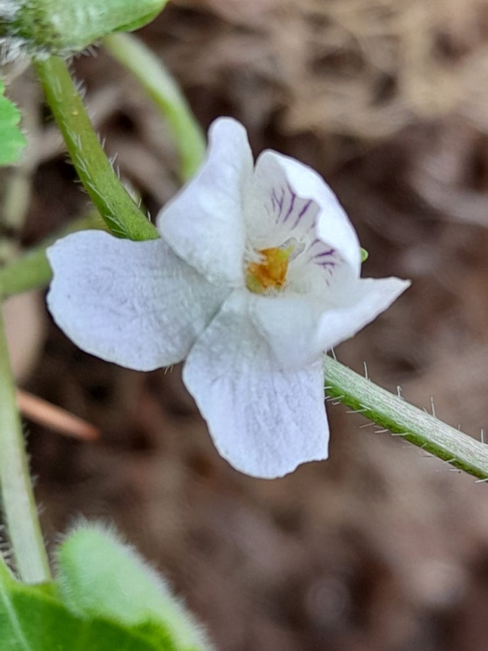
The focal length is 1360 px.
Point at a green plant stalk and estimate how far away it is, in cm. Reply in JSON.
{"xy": [90, 154], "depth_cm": 7.3}
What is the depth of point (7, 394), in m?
0.082
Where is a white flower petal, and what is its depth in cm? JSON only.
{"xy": [255, 397], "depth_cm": 6.7}
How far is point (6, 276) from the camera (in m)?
0.095
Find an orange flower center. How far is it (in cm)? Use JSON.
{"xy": [268, 270], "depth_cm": 7.0}
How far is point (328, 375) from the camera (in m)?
0.067
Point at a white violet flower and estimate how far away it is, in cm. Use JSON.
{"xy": [229, 299], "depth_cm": 6.8}
